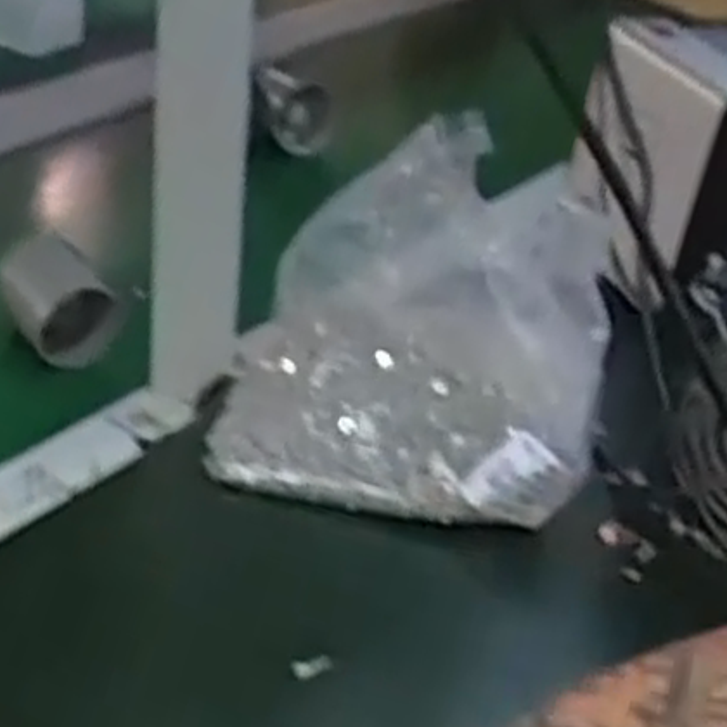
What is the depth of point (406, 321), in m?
0.558
